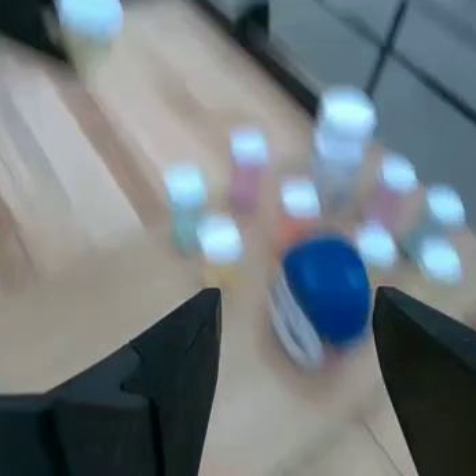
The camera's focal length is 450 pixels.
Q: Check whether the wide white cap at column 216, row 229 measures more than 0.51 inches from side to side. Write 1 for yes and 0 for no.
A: 1
